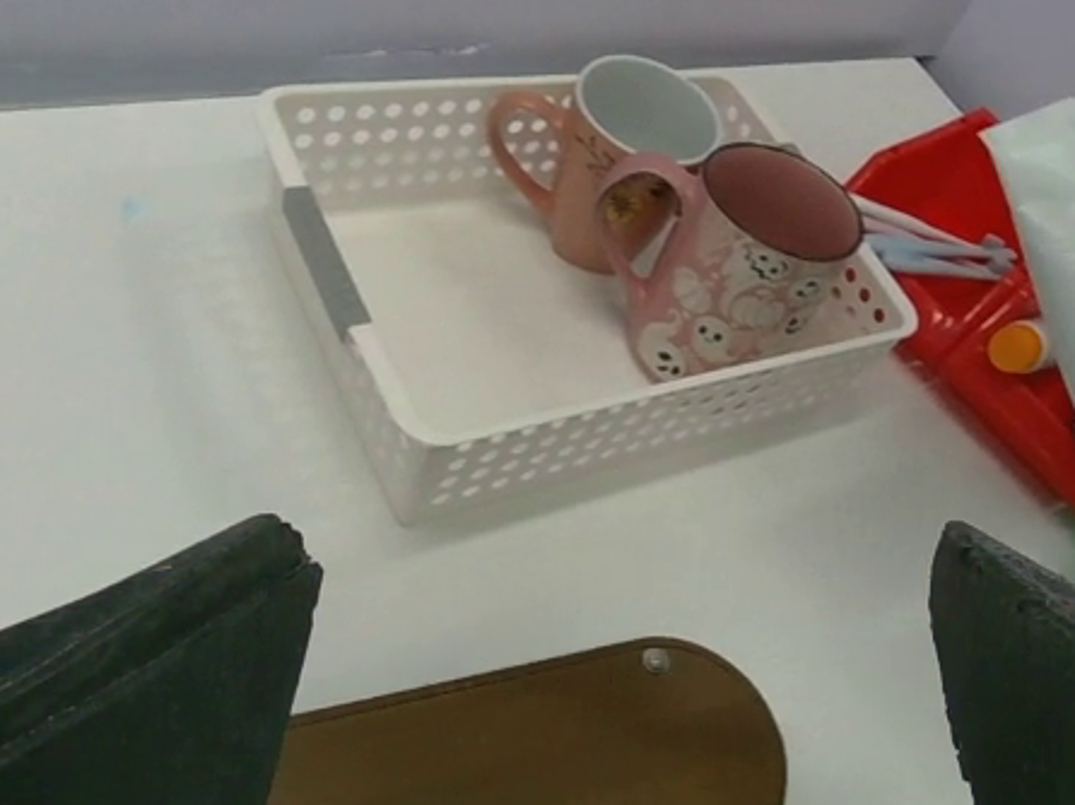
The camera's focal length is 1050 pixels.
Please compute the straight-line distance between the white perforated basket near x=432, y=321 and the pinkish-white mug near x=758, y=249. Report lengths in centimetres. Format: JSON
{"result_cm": 17.6}
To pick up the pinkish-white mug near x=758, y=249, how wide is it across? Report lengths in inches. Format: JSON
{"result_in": 5.0}
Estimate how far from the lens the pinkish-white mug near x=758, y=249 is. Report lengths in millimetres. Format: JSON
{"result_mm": 487}
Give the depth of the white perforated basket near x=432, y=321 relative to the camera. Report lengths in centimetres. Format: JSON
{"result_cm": 54.5}
